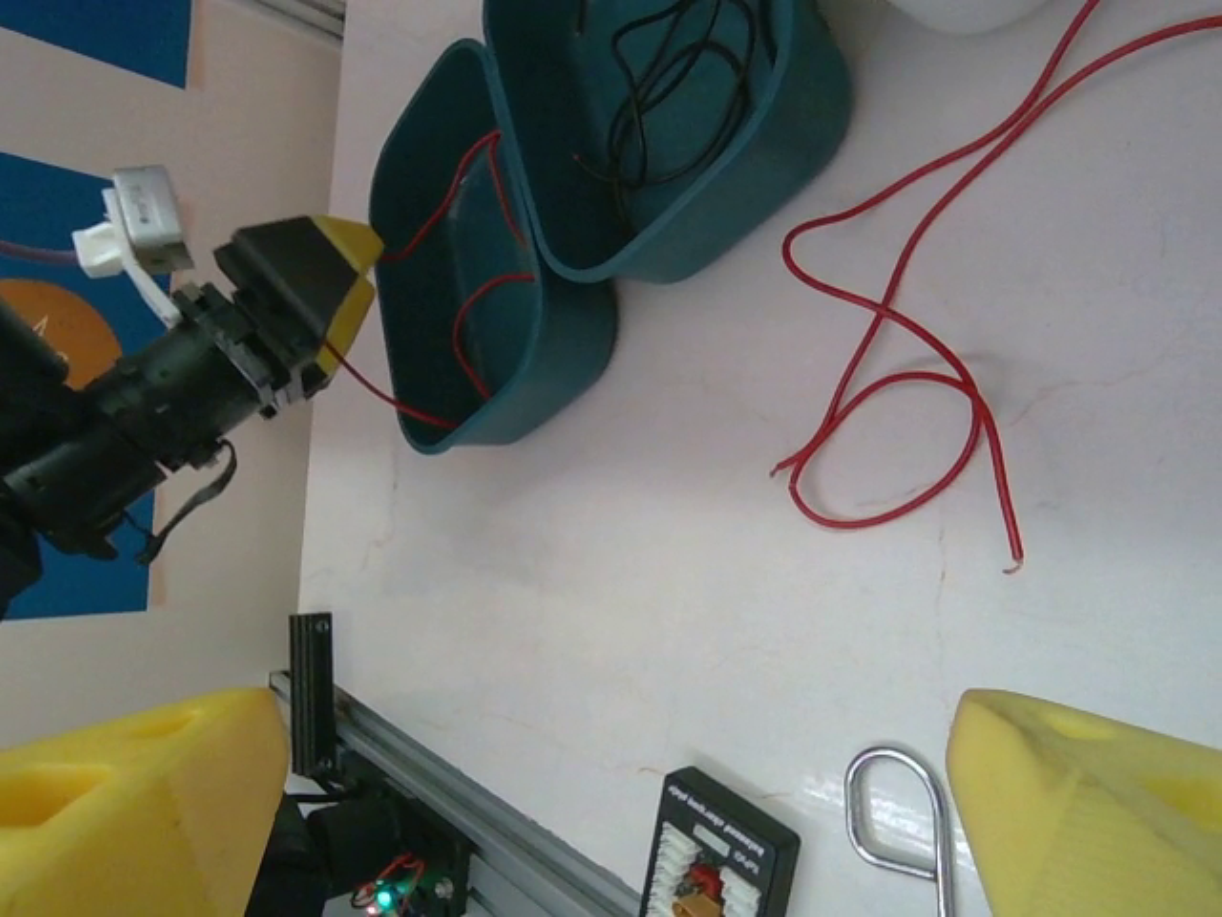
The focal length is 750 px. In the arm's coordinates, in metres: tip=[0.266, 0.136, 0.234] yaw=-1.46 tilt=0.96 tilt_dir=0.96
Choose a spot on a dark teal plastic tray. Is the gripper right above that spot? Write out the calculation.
Dark teal plastic tray: at (541, 339)
Going straight down, the gripper lands at: (1114, 615)
Error right in the image ≈ -0.229 m
Error up in the image ≈ 0.125 m
Image right, in the arm's axes = (cos(yaw), sin(yaw)) = (cos(-1.46), sin(-1.46)) = (0.111, -0.994)
Image up, in the arm's axes = (-sin(yaw), cos(yaw)) = (0.994, 0.111)
Move = error right × image right + error up × image up = -0.229 × (0.111, -0.994) + 0.125 × (0.994, 0.111) = (0.099, 0.242) m
Goal = tip + move = (0.266, 0.136) + (0.099, 0.242) = (0.365, 0.378) m
Distance to move = √(0.099² + 0.242²) = 0.261 m
Lined up (within 0.02 m)? 0.261 ≥ 0.02, so no
